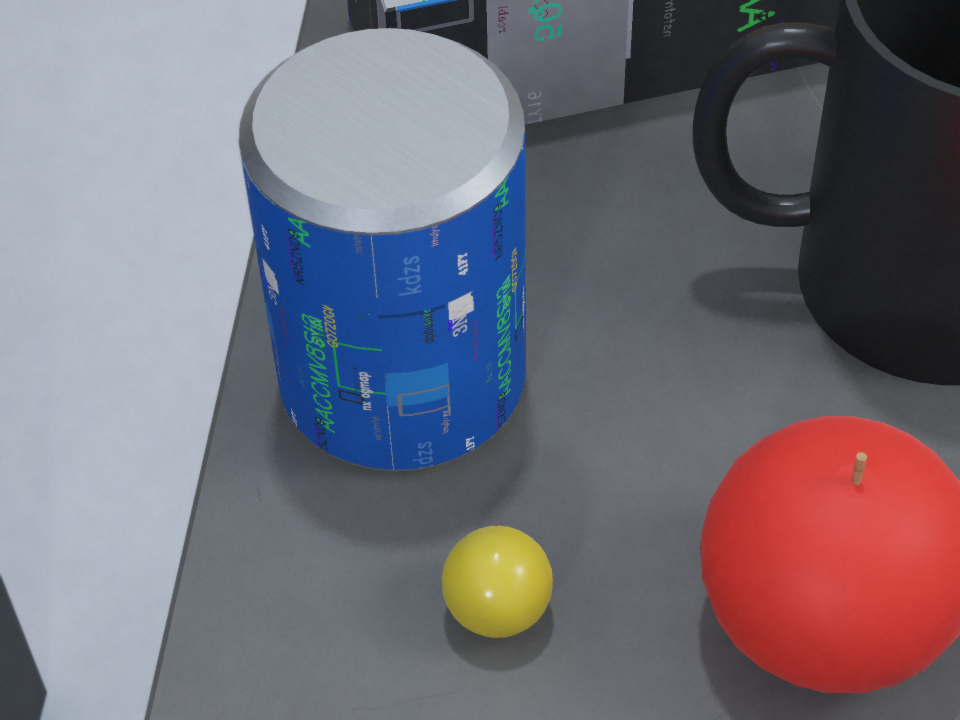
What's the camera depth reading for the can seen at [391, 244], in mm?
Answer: 488
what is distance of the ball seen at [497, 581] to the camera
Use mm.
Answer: 513
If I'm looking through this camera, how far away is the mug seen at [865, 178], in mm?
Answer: 540
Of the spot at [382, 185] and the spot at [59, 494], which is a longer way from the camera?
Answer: spot at [59, 494]
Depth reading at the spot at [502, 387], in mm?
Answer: 559
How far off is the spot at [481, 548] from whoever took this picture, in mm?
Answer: 517
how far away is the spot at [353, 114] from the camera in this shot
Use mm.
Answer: 505
